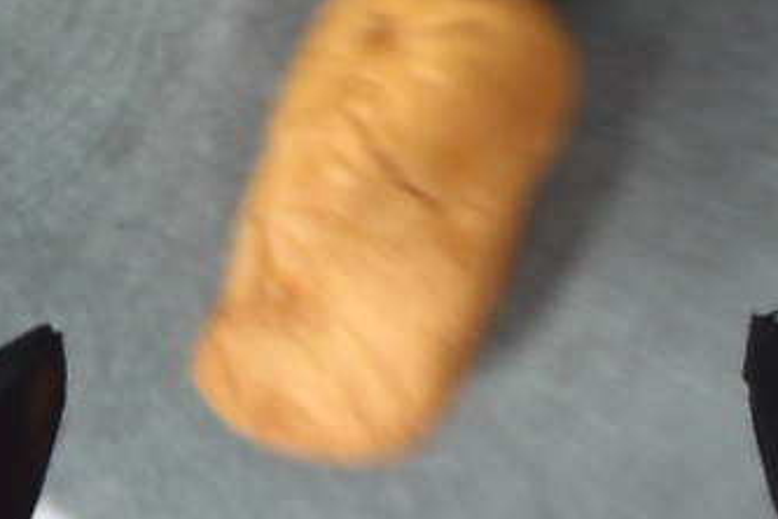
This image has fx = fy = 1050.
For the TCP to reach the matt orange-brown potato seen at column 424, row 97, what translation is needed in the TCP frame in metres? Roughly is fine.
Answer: 0.00 m to the right, 0.01 m up and 0.05 m forward
